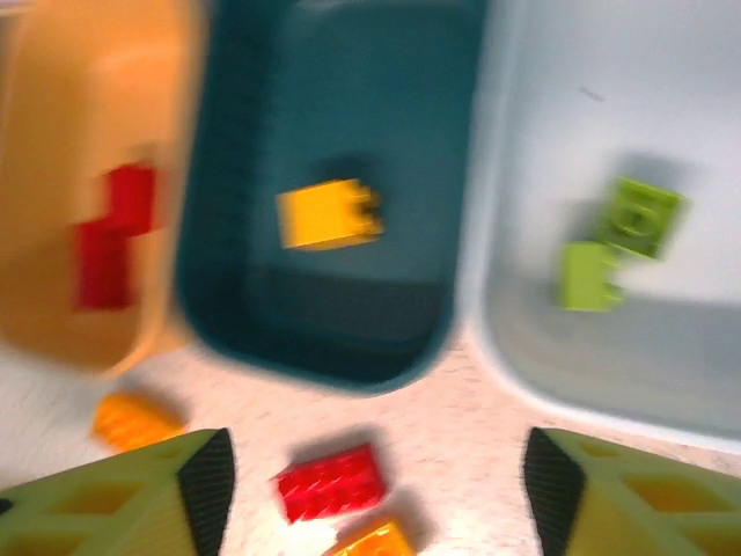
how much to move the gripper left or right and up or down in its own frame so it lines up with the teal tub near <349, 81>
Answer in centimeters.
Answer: The in-plane displacement from the gripper axis to the teal tub near <349, 81> amounts to 1.7 cm left and 6.0 cm up.
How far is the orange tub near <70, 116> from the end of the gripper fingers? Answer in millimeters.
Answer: The distance separating the orange tub near <70, 116> from the fingertips is 375 mm.
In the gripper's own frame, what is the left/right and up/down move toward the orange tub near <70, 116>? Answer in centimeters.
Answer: The sideways and vertical offset from the gripper's axis to the orange tub near <70, 116> is 23.3 cm left and 3.5 cm up.
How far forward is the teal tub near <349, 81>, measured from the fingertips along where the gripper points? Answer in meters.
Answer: The remaining forward travel before the fingers are even with the teal tub near <349, 81> is 0.248 m.
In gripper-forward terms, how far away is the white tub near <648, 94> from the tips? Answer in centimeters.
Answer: Counting only the direction the gripper points, the white tub near <648, 94> is ahead of the jaw tips by 18.2 cm.
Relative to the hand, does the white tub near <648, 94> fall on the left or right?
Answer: Aligning the TCP with the white tub near <648, 94> requires a shift to the right.
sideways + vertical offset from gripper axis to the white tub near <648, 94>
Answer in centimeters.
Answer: The in-plane displacement from the gripper axis to the white tub near <648, 94> amounts to 14.0 cm right and 5.7 cm up.
